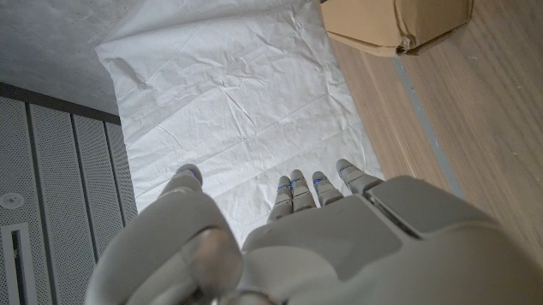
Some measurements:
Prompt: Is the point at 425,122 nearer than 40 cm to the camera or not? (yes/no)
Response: Yes

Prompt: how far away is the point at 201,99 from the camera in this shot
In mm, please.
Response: 678 mm

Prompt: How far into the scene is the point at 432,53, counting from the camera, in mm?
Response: 214 mm

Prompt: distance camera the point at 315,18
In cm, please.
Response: 60.1 cm

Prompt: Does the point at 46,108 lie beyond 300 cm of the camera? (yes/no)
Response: No

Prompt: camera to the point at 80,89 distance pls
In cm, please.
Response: 126.6 cm

